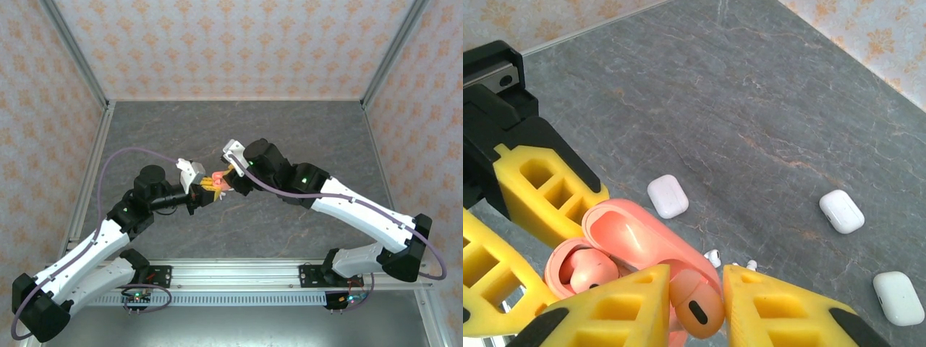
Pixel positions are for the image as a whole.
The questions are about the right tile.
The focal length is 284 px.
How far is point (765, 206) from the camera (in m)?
0.405
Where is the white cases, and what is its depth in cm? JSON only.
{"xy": [668, 196], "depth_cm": 38.2}
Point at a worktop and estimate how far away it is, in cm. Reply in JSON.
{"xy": [767, 108], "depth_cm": 48.9}
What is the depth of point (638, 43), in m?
0.549
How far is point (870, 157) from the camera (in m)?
0.453
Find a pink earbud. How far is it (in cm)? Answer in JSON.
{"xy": [696, 309], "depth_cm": 8.7}
